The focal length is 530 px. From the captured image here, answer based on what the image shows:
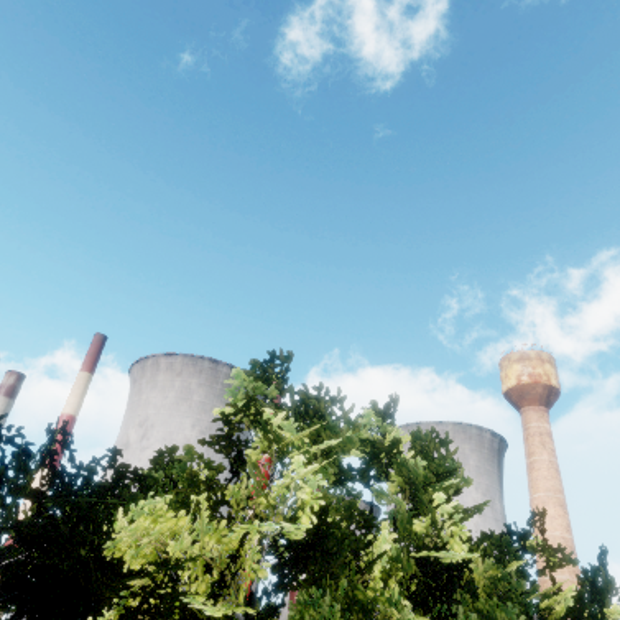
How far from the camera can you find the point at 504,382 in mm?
72597

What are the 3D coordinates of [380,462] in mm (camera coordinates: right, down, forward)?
(2066, 4343, 15350)

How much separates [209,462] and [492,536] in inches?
678

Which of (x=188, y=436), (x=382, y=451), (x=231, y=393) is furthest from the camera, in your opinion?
(x=188, y=436)

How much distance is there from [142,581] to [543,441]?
220 feet

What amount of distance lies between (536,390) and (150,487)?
198ft

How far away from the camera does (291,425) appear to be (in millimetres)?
12093

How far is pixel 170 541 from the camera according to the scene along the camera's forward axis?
9.39 metres

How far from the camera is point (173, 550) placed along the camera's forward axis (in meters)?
9.34

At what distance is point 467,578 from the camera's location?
1943 centimetres

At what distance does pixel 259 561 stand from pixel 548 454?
2528 inches

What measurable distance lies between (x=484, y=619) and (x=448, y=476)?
3.69 m

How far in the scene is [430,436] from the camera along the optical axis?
15.3 m

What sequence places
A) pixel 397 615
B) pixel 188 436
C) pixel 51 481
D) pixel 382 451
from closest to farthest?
pixel 51 481 < pixel 397 615 < pixel 382 451 < pixel 188 436

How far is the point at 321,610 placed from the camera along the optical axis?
10.3 metres

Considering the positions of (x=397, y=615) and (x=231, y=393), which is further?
(x=231, y=393)

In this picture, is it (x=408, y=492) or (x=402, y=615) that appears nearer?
(x=402, y=615)

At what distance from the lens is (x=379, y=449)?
16.4 meters

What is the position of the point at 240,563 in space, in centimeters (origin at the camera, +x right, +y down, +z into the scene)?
(-123, 456, 986)

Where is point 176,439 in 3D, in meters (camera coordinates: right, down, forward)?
(-19.81, 19.22, 80.70)

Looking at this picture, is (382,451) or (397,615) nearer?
(397,615)

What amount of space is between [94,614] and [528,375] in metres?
69.6

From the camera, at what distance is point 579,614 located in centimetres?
1789
